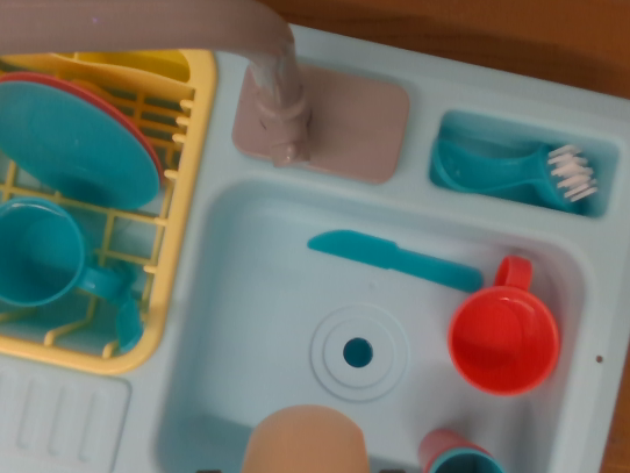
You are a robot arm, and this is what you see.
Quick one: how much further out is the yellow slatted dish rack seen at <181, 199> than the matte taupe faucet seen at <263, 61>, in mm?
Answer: 117mm
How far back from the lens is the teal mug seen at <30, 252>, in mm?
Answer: 420mm
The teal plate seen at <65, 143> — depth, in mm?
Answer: 388mm
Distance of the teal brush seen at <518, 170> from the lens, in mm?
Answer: 383mm
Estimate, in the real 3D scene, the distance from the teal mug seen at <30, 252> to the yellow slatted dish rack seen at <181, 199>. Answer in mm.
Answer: 120mm
